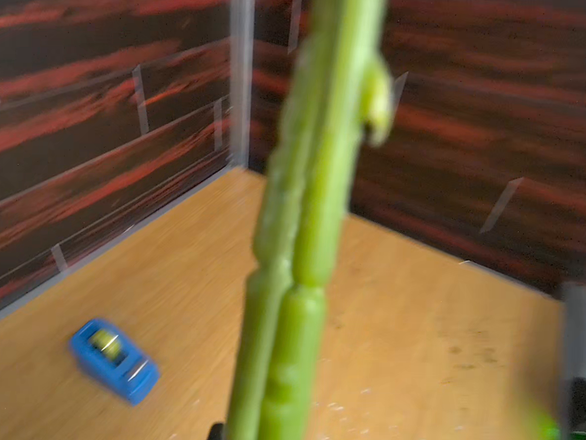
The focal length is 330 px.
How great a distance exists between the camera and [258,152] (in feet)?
2.777

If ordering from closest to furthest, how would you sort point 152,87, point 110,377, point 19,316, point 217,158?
point 110,377 → point 19,316 → point 152,87 → point 217,158

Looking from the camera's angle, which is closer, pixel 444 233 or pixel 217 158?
pixel 444 233

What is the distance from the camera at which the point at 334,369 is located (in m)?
0.464

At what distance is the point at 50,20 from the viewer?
1.283ft

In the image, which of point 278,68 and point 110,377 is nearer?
point 110,377

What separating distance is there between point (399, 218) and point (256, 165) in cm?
36.0

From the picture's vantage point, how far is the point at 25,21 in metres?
0.368

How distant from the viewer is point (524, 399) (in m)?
0.480

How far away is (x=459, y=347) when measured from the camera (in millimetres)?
528

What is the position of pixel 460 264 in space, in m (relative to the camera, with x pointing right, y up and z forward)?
(0.300, -0.081, 0.674)

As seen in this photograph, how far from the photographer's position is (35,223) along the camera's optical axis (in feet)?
1.482

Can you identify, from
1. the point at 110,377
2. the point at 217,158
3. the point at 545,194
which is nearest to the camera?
the point at 110,377

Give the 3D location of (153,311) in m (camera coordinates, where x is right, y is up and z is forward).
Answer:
(-0.219, -0.135, 0.483)

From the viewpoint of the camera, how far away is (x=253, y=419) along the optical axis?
5.0cm

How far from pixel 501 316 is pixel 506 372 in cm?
10.2

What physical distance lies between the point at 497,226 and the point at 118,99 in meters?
0.681

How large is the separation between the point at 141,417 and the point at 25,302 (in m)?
0.279

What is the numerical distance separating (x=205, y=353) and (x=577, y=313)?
1.939 feet

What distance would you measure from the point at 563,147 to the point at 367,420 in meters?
0.466

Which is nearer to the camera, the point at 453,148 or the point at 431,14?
the point at 431,14

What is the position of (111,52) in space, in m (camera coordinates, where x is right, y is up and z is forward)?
(-0.274, 0.236, 0.478)

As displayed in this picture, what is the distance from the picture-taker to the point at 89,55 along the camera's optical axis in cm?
45.1
